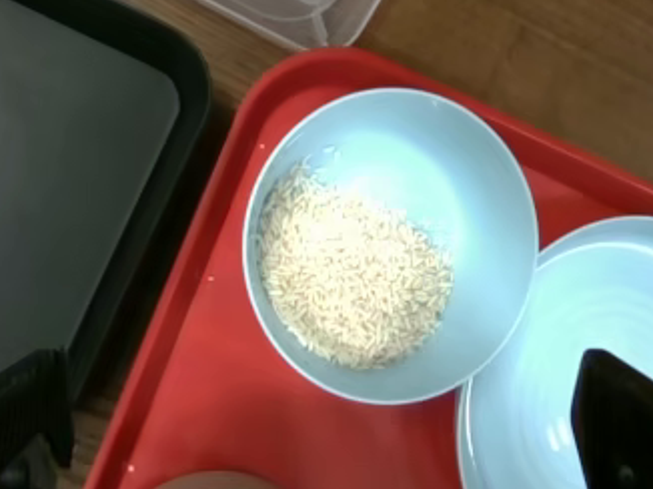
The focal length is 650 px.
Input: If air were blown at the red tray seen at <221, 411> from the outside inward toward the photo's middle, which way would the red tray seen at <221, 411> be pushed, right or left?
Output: right
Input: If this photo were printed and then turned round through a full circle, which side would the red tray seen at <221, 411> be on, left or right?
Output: left
